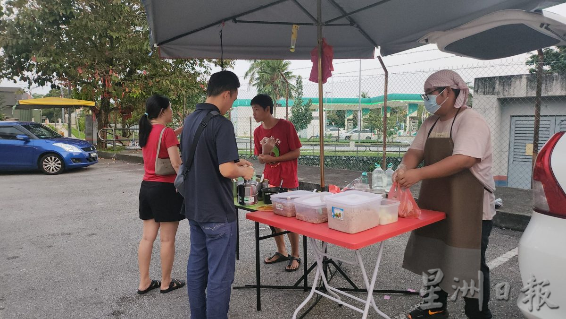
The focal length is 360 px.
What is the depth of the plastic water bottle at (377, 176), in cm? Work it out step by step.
Edges: (378, 163), (377, 189)
Actual size ≈ 28.5 cm
Apparent size = √((378 − 377)² + (189 − 163)²) = 26 px
Depth = focal length × actual size / apparent size = 360 × 28.5 / 26 = 394.6 cm
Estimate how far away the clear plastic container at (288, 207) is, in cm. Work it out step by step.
Edges: (270, 198), (314, 192)
Actual size ≈ 30.9 cm
Apparent size = √((314 − 270)² + (198 − 192)²) = 44 px
Depth = focal length × actual size / apparent size = 360 × 30.9 / 44 = 252.8 cm
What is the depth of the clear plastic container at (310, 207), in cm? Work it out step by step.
Edges: (294, 208), (326, 208)
Actual size ≈ 20.7 cm
Apparent size = 326 − 294 = 32 px
Depth = focal length × actual size / apparent size = 360 × 20.7 / 32 = 232.9 cm
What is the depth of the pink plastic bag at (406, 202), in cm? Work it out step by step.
Edges: (394, 181), (417, 218)
Actual size ≈ 28.1 cm
Apparent size = √((417 − 394)² + (218 − 181)²) = 44 px
Depth = focal length × actual size / apparent size = 360 × 28.1 / 44 = 229.9 cm
